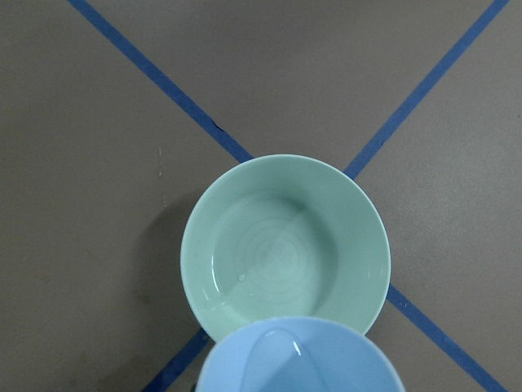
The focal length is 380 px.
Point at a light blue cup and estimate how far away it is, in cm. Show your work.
Pixel: (325, 354)
Opposite edges: (209, 354), (383, 354)
Size in the image = 383 - 209 = 174 px
Actual size: about 7.0 cm
Depth = focal length * actual size / size in the image = 380 * 7.0 / 174 = 15.3 cm
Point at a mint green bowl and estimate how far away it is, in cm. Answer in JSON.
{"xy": [285, 238], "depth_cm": 25.5}
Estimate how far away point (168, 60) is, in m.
0.282
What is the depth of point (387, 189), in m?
0.277
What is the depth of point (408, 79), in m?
0.301
